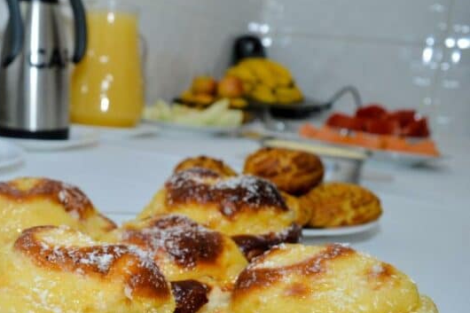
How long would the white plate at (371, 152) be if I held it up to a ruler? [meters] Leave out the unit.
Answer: 0.26
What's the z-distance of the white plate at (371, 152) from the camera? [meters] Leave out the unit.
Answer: 1.35
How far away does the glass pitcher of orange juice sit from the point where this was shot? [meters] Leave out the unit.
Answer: 1.43
